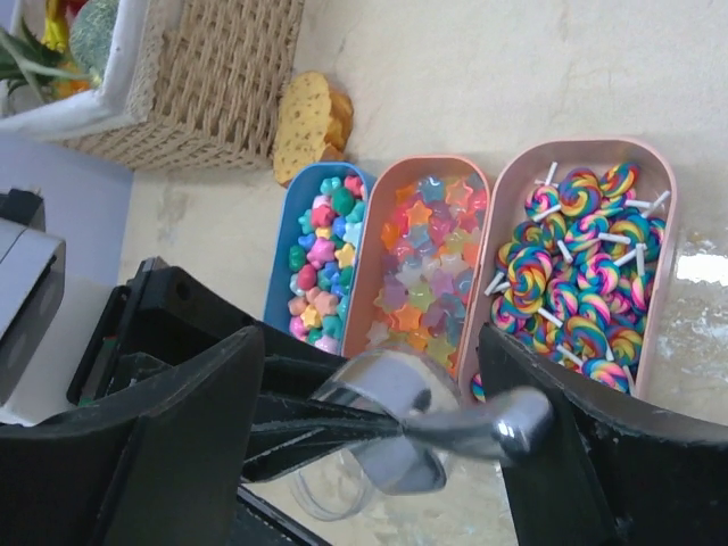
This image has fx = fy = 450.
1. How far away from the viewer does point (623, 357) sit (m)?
0.24 m
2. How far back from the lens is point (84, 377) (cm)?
15 cm
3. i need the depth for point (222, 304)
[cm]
19 cm
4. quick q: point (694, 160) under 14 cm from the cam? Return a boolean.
False
